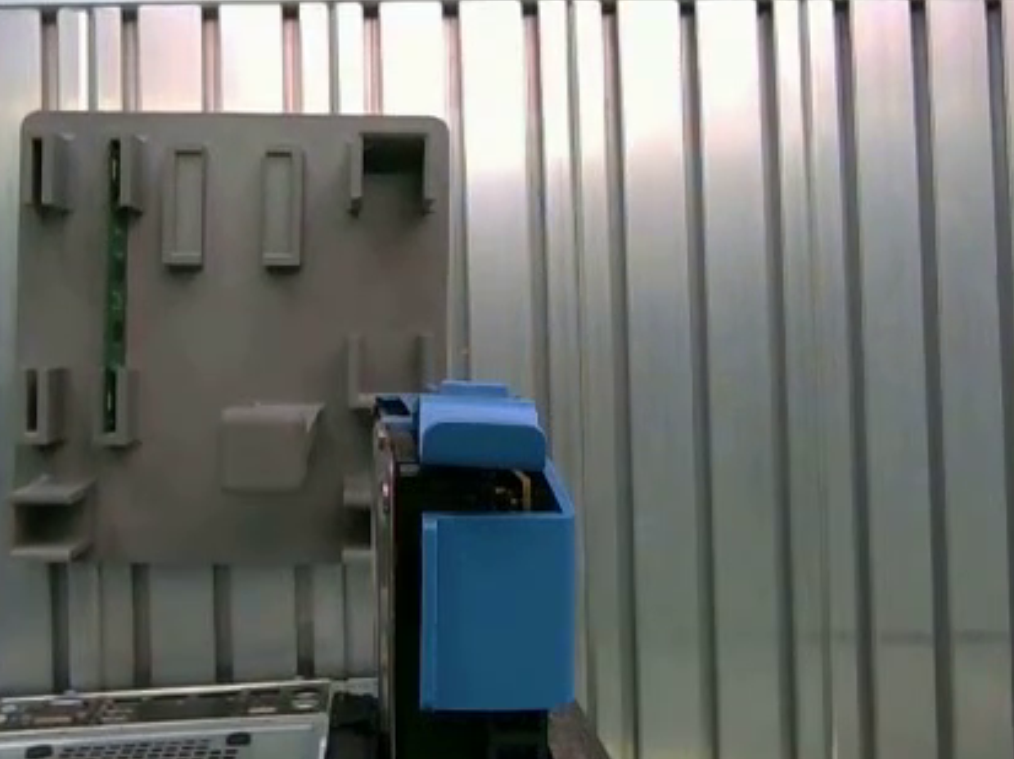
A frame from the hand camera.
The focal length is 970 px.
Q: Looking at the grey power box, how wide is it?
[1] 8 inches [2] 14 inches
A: 1
